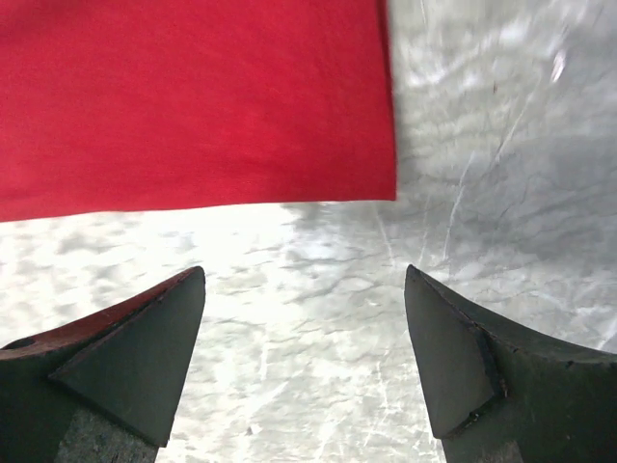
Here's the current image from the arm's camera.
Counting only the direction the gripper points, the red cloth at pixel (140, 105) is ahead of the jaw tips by 7.6 cm.
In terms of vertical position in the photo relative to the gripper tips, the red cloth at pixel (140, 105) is further up.
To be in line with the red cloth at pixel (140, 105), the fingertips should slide 7.8 cm left.
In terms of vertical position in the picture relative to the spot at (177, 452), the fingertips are further up.
